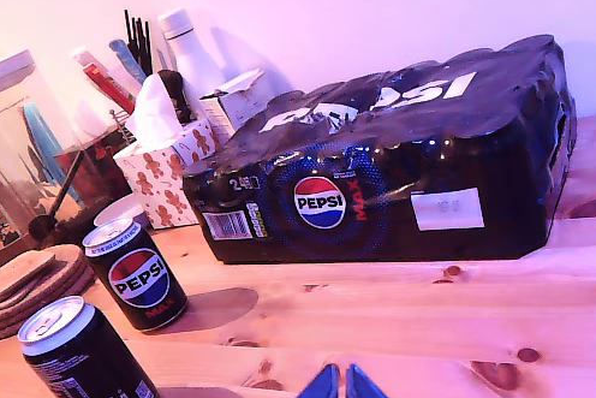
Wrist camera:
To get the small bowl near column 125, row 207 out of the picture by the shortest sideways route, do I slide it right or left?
left
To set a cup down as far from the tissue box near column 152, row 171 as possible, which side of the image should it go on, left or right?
right
